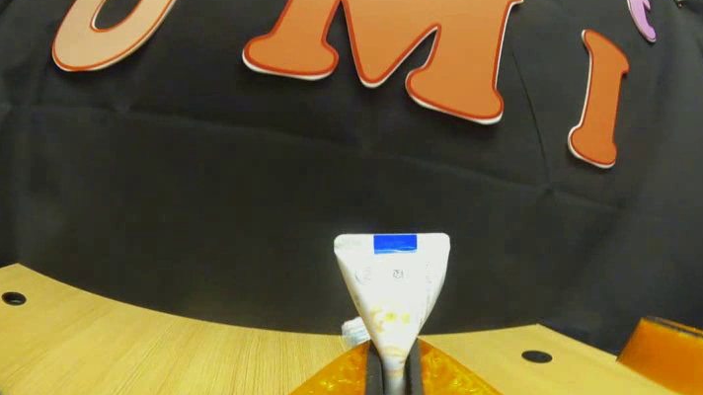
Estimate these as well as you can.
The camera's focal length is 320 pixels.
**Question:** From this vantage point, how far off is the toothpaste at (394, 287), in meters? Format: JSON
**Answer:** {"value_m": 0.116}

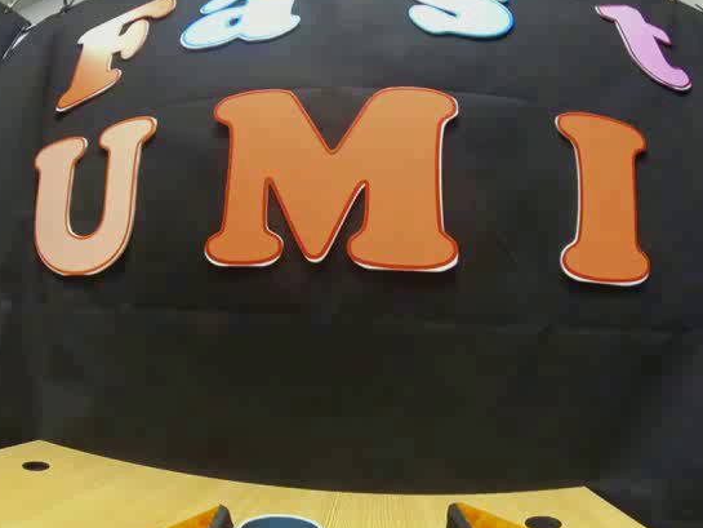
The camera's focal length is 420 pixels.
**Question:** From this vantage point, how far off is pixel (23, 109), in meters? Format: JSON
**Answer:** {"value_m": 0.647}

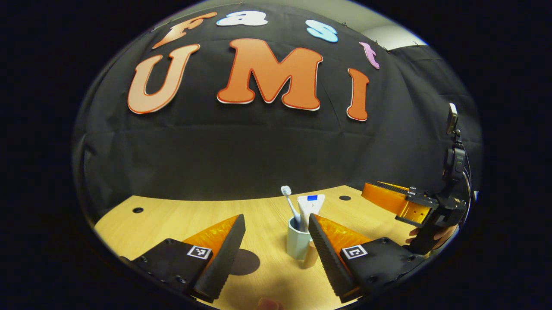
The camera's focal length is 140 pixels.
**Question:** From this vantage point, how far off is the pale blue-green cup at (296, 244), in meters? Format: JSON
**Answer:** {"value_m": 0.230}

